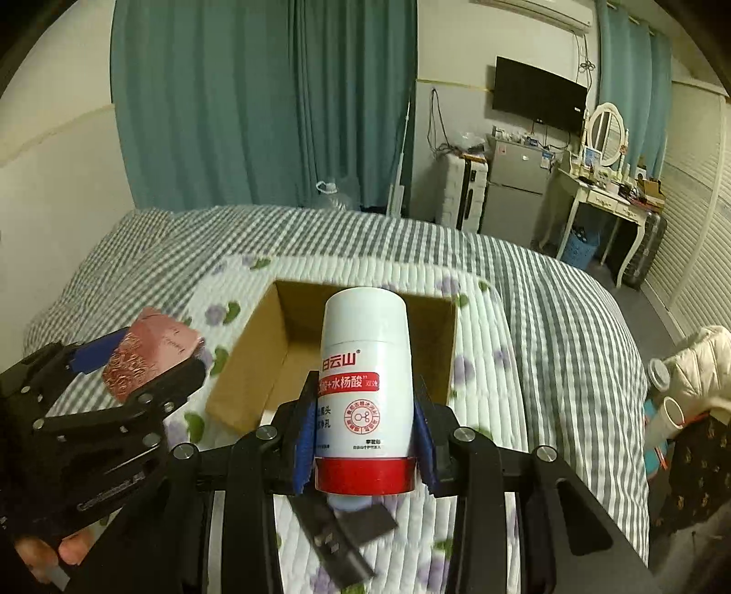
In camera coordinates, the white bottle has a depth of 0.088 m.
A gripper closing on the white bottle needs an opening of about 0.033 m.
